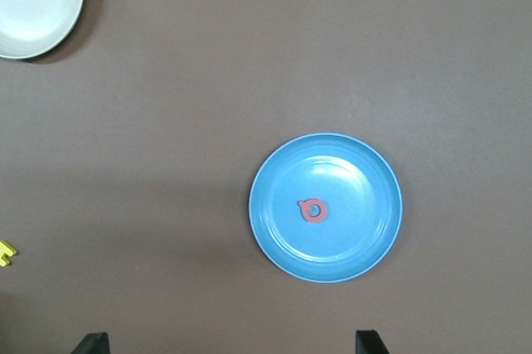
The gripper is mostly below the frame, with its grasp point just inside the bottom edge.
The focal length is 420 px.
To be in line with the blue plate at (325, 196), the fingertips should slide 100 mm to the right.
The depth at the blue plate at (325, 196) is 560 mm.
